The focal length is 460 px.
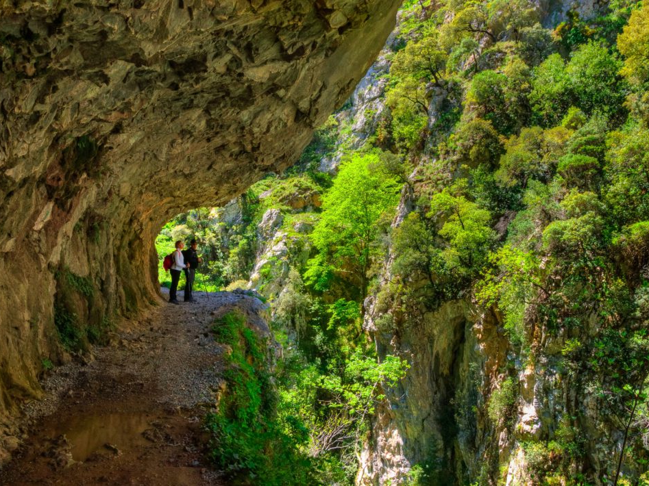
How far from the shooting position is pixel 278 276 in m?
30.1

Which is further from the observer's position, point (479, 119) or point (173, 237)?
point (173, 237)

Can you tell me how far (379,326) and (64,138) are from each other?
659 inches

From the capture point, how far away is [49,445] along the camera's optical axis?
490 centimetres

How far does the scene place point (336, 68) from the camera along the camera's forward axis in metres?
8.57

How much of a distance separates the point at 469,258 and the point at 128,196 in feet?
43.1

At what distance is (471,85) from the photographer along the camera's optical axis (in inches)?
912

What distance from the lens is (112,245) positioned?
10.5 meters

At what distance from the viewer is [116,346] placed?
27.5ft

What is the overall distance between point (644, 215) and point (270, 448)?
42.7 ft

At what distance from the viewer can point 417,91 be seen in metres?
28.0

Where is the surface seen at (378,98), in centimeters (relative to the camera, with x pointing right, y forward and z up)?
(467, 3938, 1247)

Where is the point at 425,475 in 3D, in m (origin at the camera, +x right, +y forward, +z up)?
(4.11, 18.65, -9.51)

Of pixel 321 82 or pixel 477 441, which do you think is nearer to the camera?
pixel 321 82

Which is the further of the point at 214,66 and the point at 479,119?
the point at 479,119

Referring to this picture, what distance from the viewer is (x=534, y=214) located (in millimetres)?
15977

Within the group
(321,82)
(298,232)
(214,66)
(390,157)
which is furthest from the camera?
(298,232)

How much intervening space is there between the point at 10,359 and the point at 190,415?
2.34 meters

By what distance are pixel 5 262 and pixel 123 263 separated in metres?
5.17

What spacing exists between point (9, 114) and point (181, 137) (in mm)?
4194

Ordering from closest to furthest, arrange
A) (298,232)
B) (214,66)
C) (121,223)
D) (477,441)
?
(214,66), (121,223), (477,441), (298,232)

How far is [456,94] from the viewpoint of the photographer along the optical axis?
25.7 metres

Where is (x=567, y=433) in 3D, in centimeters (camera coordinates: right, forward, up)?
(683, 1284, -536)
